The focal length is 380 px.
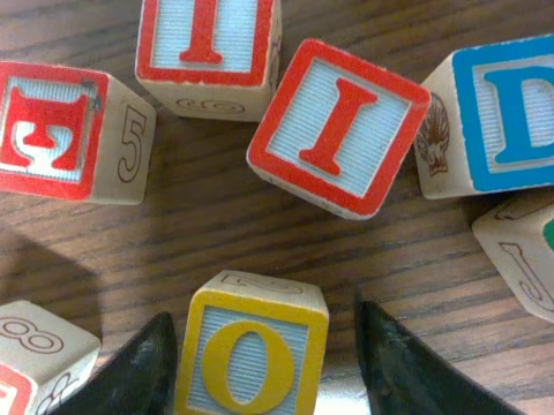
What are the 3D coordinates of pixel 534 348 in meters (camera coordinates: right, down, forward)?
(0.070, 0.039, 0.105)

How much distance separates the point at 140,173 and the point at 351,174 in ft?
0.199

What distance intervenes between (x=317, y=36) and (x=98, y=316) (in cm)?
10.7

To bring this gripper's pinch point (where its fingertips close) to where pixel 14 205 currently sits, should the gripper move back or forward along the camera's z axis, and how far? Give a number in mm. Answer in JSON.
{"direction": "forward", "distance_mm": 19}

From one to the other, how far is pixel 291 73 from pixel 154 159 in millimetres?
54

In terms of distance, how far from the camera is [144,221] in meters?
0.111

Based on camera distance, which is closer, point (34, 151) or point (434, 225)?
point (34, 151)

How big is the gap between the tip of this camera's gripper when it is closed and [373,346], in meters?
0.029

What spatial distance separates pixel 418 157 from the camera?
0.105m

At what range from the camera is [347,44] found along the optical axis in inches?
4.35

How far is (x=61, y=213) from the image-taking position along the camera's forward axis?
0.113m

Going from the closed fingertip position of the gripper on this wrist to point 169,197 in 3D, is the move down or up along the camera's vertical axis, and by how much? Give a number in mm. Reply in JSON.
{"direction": "up", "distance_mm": 37}

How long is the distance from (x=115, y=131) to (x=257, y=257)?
5.1 centimetres

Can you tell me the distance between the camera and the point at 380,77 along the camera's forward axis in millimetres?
79

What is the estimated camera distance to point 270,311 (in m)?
0.078

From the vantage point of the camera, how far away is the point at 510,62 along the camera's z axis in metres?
0.078

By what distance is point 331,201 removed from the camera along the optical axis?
0.258 feet

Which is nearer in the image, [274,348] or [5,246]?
[274,348]

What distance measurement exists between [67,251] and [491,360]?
12.7cm

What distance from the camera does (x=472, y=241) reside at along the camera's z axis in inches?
4.20

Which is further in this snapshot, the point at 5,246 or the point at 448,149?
the point at 5,246

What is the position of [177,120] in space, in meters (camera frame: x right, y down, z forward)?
(-0.030, -0.026, 0.112)

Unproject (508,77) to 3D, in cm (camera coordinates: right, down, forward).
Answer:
(4.7, -2.7, 7.8)

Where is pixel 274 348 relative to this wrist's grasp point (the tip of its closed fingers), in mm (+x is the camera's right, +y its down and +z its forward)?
(5, -5, -17)
